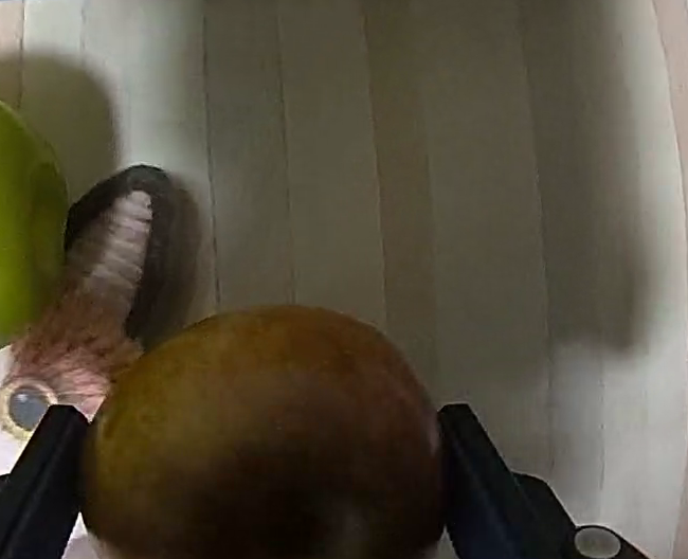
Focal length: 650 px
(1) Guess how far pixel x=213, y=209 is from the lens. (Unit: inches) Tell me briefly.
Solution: Pixel x=213, y=209 lies at roughly 5.5 in from the camera.
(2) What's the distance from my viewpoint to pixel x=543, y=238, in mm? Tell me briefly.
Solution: From where the picture was taken, pixel x=543, y=238 is about 151 mm away.
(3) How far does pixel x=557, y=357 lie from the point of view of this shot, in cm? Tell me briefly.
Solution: The distance from the camera to pixel x=557, y=357 is 15.3 cm.
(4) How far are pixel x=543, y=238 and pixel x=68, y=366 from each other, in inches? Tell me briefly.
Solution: As the crow flies, pixel x=543, y=238 to pixel x=68, y=366 is 4.5 in.
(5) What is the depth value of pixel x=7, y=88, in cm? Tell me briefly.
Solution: The depth of pixel x=7, y=88 is 13.2 cm.
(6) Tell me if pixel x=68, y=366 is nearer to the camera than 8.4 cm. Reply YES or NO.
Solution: NO
